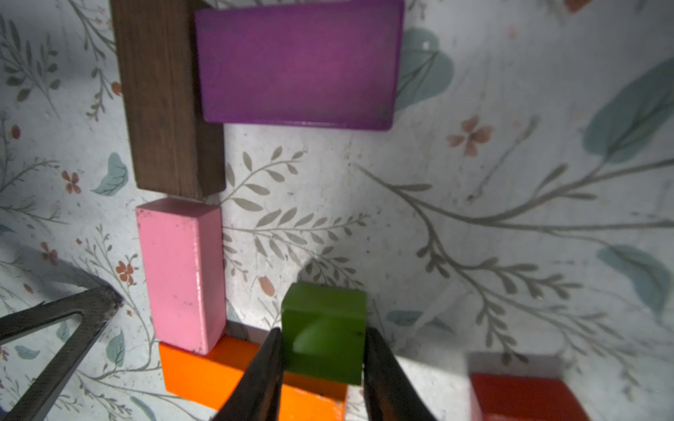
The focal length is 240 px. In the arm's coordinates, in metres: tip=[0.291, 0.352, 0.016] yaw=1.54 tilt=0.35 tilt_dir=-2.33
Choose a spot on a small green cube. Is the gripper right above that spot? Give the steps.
Small green cube: at (324, 313)
Going straight down, the gripper lands at: (328, 341)
Error right in the picture ≈ 0.000 m
Error up in the picture ≈ 0.019 m
Picture right, in the arm's axes = (cos(yaw), sin(yaw)) = (cos(1.54), sin(1.54)) = (0.031, 1.000)
Picture up, in the arm's axes = (-sin(yaw), cos(yaw)) = (-1.000, 0.031)
Move = error right × picture right + error up × picture up = 0.000 × (0.031, 1.000) + 0.019 × (-1.000, 0.031) = (-0.019, 0.001) m
Target = tip + move = (0.291, 0.352) + (-0.019, 0.001) = (0.272, 0.353) m
Length of the move = √((-0.019)² + 0.001²) = 0.019 m
Lined up (within 0.02 m)? 0.019 < 0.02, so yes
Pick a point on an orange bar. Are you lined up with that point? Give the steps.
Orange bar: at (202, 378)
Going straight down, the gripper lands at: (328, 341)
Error right in the picture ≈ -0.058 m
Error up in the picture ≈ -0.026 m
Picture right, in the arm's axes = (cos(yaw), sin(yaw)) = (cos(1.54), sin(1.54)) = (0.031, 1.000)
Picture up, in the arm's axes = (-sin(yaw), cos(yaw)) = (-1.000, 0.031)
Move = error right × picture right + error up × picture up = -0.058 × (0.031, 1.000) + (-0.026) × (-1.000, 0.031) = (0.024, -0.059) m
Target = tip + move = (0.291, 0.352) + (0.024, -0.059) = (0.315, 0.293) m
Length of the move = √(0.024² + (-0.059)²) = 0.064 m
Lined up (within 0.02 m)? 0.064 ≥ 0.02, so no
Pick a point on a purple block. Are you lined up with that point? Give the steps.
Purple block: at (298, 65)
Going straight down, the gripper lands at: (328, 341)
Error right in the picture ≈ -0.007 m
Error up in the picture ≈ 0.091 m
Picture right, in the arm's axes = (cos(yaw), sin(yaw)) = (cos(1.54), sin(1.54)) = (0.031, 1.000)
Picture up, in the arm's axes = (-sin(yaw), cos(yaw)) = (-1.000, 0.031)
Move = error right × picture right + error up × picture up = -0.007 × (0.031, 1.000) + 0.091 × (-1.000, 0.031) = (-0.091, -0.004) m
Target = tip + move = (0.291, 0.352) + (-0.091, -0.004) = (0.200, 0.348) m
Length of the move = √((-0.091)² + (-0.004)²) = 0.091 m
Lined up (within 0.02 m)? 0.091 ≥ 0.02, so no
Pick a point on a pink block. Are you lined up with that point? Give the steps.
Pink block: at (179, 225)
Going straight down, the gripper lands at: (328, 341)
Error right in the picture ≈ -0.056 m
Error up in the picture ≈ 0.043 m
Picture right, in the arm's axes = (cos(yaw), sin(yaw)) = (cos(1.54), sin(1.54)) = (0.031, 1.000)
Picture up, in the arm's axes = (-sin(yaw), cos(yaw)) = (-1.000, 0.031)
Move = error right × picture right + error up × picture up = -0.056 × (0.031, 1.000) + 0.043 × (-1.000, 0.031) = (-0.045, -0.055) m
Target = tip + move = (0.291, 0.352) + (-0.045, -0.055) = (0.246, 0.297) m
Length of the move = √((-0.045)² + (-0.055)²) = 0.071 m
Lined up (within 0.02 m)? 0.071 ≥ 0.02, so no
